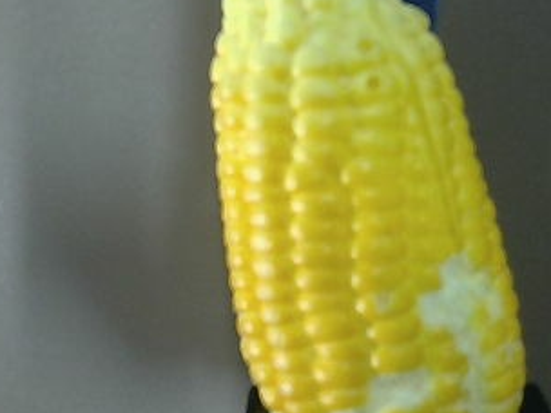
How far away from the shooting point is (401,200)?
12.3cm

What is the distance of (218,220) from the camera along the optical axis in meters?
0.17

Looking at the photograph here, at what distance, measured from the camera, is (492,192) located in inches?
6.46

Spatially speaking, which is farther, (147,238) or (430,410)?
(147,238)

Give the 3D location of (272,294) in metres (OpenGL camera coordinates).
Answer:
(0.000, -0.013, -0.128)

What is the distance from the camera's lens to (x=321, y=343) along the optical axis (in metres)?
0.13

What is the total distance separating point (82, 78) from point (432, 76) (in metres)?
0.07

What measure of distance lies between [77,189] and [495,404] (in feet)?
0.28

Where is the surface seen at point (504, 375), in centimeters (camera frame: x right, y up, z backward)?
(3.5, -2.6, -13.0)

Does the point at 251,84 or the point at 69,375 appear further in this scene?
the point at 69,375

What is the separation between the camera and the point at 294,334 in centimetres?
12.8

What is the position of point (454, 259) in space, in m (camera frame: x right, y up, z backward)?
(0.027, -0.008, -0.126)

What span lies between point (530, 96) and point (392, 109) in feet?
0.16

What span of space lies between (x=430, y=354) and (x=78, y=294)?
7.5 centimetres

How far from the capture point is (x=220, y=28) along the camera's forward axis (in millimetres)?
156

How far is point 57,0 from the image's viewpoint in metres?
0.15

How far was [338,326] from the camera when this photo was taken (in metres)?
0.13

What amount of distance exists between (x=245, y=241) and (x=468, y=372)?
39 millimetres

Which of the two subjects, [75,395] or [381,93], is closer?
[381,93]

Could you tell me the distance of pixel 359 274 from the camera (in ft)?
0.41
